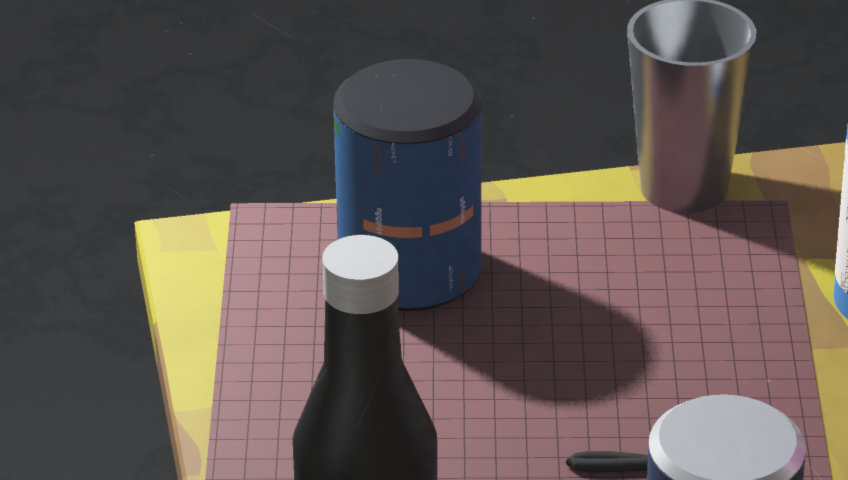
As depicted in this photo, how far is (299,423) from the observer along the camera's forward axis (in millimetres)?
1293

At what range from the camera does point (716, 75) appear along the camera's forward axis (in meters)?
1.61

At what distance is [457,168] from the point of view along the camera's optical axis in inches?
61.21

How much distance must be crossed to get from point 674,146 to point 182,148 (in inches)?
56.37

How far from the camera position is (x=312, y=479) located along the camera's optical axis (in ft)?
4.21

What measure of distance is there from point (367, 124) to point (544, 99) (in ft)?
5.11

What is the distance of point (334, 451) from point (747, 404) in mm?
188

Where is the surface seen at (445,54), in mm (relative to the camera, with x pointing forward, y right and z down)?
(3157, 22, -187)

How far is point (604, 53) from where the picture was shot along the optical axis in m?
3.16

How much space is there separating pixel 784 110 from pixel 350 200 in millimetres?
1550

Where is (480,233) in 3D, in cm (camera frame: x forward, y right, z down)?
(160.4, 2.9, -0.3)

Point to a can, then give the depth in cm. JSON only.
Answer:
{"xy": [413, 173], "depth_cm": 154.5}

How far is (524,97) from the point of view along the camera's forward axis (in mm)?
3091

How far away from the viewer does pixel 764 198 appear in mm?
1680

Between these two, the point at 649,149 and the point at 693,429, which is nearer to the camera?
the point at 693,429

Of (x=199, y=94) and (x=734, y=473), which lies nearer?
(x=734, y=473)

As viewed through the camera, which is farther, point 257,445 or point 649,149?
point 649,149

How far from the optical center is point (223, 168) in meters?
3.00
